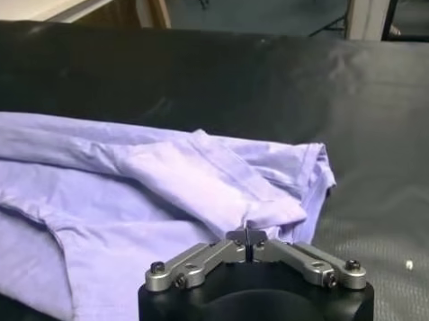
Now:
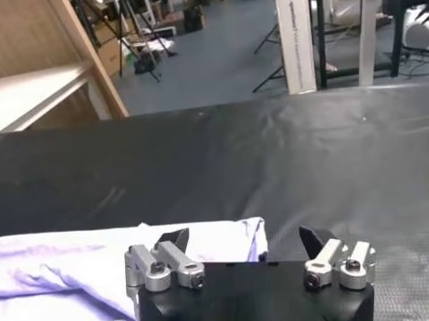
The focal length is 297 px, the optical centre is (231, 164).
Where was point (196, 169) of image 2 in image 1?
[253, 97]
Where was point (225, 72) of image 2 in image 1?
[277, 12]
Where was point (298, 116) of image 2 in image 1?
[374, 64]
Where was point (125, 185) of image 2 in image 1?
[175, 98]
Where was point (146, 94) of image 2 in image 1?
[190, 19]
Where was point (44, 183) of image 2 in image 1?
[91, 79]
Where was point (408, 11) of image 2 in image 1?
out of view
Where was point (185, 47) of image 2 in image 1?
out of view
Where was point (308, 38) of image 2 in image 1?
out of view
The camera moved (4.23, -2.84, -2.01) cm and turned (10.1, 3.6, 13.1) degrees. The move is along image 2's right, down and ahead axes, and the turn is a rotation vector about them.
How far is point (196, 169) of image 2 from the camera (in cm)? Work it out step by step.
In image 1: (253, 97)
Lens distortion: small
Without the rotation = (253, 97) rotated by (-10.1, -3.6, -13.1) degrees = (225, 149)
Shift in x = 225 - 196 = 29 px
Pixels from centre = 225 - 231 = -6 px
Depth = (focal length × move right - pixels from centre × move ahead) / shift = (297 × 4.23 - (-6) × (-2.01)) / 29 = (1256.31 - 12.06) / 29 = 1244.25 / 29 = 42.9 cm
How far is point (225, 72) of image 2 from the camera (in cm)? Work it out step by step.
In image 1: (277, 12)
Lens distortion: small
Without the rotation = (277, 12) rotated by (-10.1, -3.6, -13.1) degrees = (228, 70)
Shift in x = 228 - 225 = 3 px, too small to triangulate
Estimated depth ≈ 305.1 cm
